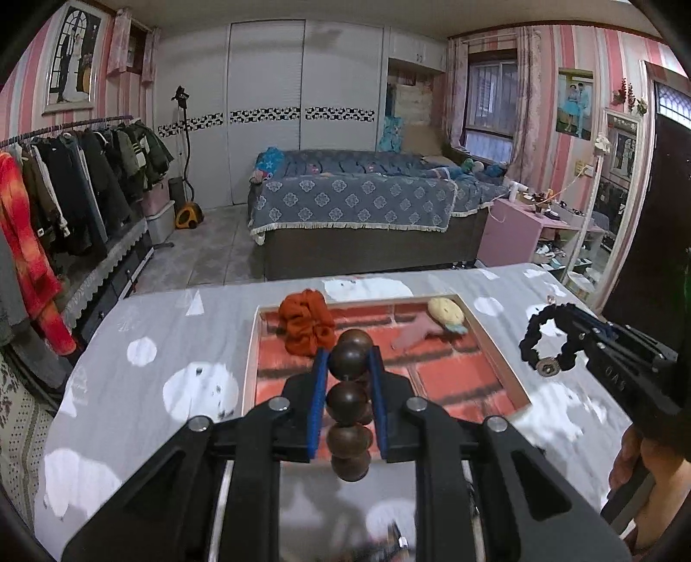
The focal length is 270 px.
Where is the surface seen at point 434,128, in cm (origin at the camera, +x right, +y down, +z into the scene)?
(128.2, -226.2, 324.8)

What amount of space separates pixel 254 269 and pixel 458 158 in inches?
112.25

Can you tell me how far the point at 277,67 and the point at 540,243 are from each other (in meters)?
3.389

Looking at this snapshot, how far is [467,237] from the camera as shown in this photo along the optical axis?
1933 mm

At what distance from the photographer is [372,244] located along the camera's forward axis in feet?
5.736

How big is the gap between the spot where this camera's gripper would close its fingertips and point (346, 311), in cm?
28.8

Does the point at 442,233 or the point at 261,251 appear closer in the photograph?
the point at 442,233

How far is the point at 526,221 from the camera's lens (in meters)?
1.506

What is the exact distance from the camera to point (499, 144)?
2.505 m

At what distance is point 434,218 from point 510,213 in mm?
599

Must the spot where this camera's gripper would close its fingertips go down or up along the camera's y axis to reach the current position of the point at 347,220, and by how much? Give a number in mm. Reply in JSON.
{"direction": "up", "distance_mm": 420}

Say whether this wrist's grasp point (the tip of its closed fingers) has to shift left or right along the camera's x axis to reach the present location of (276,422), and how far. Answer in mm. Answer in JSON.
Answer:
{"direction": "left", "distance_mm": 21}

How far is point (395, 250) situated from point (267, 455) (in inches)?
72.01

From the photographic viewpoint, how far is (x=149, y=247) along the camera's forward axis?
6.619ft

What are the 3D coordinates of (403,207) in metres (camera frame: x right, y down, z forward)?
(0.366, -0.488, 1.637)

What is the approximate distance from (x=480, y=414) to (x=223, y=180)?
11.748 ft

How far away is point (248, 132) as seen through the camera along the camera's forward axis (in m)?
2.771

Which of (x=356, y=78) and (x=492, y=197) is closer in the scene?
(x=492, y=197)

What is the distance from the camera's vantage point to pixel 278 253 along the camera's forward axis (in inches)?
63.36

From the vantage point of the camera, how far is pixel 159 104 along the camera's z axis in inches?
84.37

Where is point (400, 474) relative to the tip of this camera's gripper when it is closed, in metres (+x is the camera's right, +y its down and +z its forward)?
(0.057, 0.163, 0.091)

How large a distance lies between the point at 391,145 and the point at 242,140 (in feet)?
6.538

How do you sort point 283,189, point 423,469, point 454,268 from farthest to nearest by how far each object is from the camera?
point 454,268
point 283,189
point 423,469

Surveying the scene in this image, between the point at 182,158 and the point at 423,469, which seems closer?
the point at 423,469

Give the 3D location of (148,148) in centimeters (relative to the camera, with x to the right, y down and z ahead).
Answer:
(-168.9, -115.3, 158.7)

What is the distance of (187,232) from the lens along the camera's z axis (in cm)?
256.5

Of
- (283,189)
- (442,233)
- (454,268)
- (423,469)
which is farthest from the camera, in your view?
(454,268)
